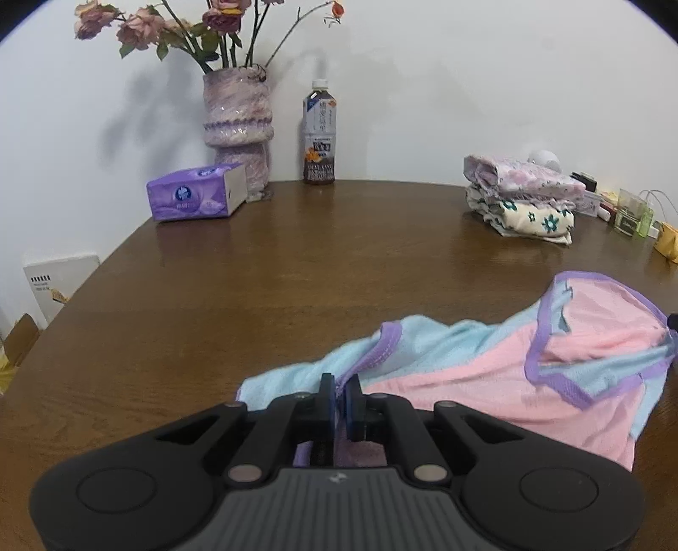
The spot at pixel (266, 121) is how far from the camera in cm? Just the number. 48.6
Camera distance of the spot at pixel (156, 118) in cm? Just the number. 51.8
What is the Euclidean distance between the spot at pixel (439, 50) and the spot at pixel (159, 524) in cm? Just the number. 75.4
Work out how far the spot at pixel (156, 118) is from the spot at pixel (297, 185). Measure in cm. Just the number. 37.4
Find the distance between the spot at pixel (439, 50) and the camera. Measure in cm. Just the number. 46.8
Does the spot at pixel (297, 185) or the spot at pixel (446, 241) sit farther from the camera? spot at pixel (297, 185)
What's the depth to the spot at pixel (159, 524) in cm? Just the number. 3.9
